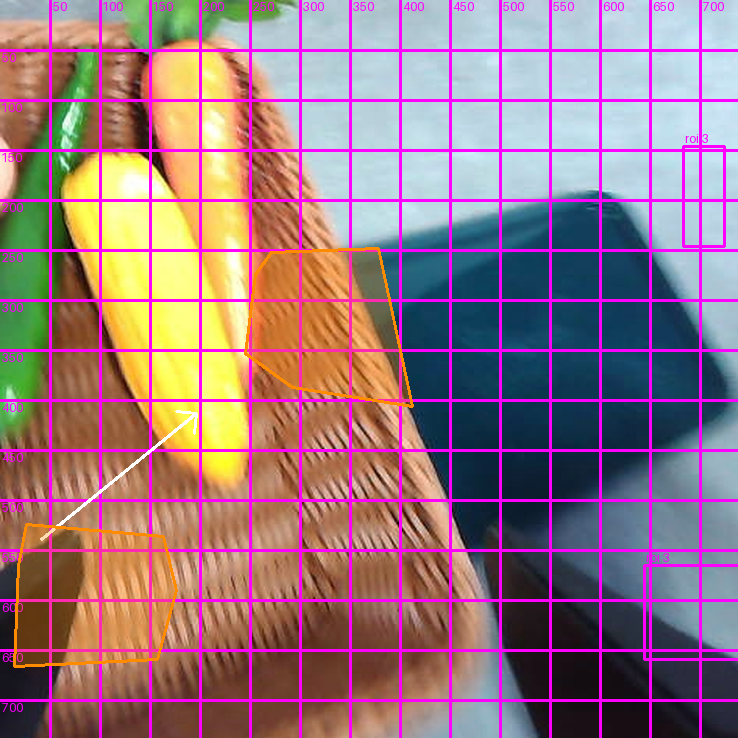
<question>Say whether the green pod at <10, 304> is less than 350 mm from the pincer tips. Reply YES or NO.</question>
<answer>YES</answer>
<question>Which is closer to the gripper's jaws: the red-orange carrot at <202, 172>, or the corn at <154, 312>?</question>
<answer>The corn</answer>
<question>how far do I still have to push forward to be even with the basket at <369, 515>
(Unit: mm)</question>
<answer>Roughly 145 mm</answer>
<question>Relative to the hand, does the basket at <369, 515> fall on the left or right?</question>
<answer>Right</answer>
